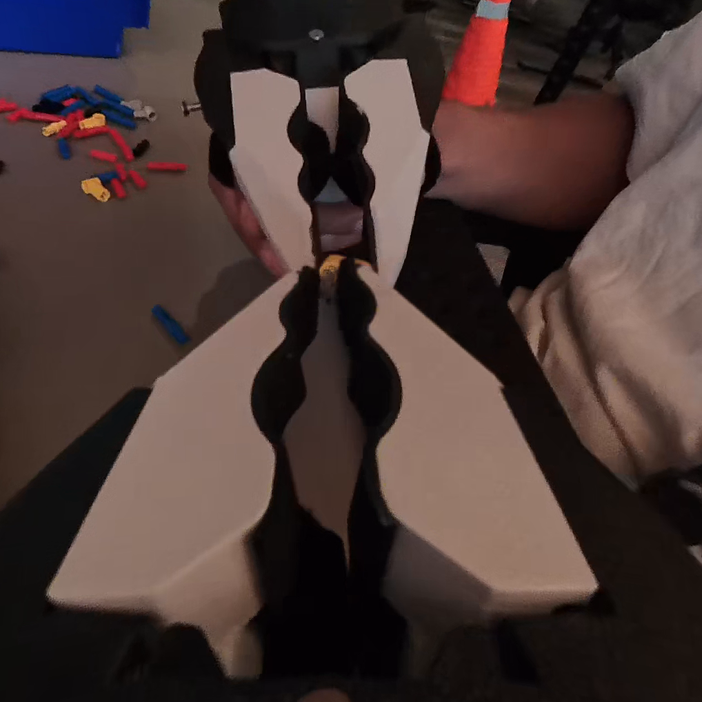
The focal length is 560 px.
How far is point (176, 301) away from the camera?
27.4 centimetres

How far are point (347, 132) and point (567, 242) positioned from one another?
299mm

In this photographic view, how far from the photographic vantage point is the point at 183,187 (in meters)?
0.338

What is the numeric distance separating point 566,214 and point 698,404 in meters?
0.201

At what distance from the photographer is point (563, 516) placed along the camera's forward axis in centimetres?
7.5

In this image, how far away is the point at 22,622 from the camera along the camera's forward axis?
6.1 centimetres

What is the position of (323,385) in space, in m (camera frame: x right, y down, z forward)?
(-0.013, 0.016, 0.264)

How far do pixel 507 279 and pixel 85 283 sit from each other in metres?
0.348

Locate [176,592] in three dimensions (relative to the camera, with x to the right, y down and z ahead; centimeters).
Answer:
(-2.0, 2.8, 6.4)

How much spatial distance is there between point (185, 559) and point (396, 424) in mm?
38

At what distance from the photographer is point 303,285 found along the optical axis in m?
0.125

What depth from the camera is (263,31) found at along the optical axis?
0.691 feet

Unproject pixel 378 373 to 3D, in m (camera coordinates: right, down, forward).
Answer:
(0.005, 0.004, 0.102)

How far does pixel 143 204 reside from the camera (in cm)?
31.6

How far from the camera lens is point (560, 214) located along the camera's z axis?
416 mm

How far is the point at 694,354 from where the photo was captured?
27.5 cm
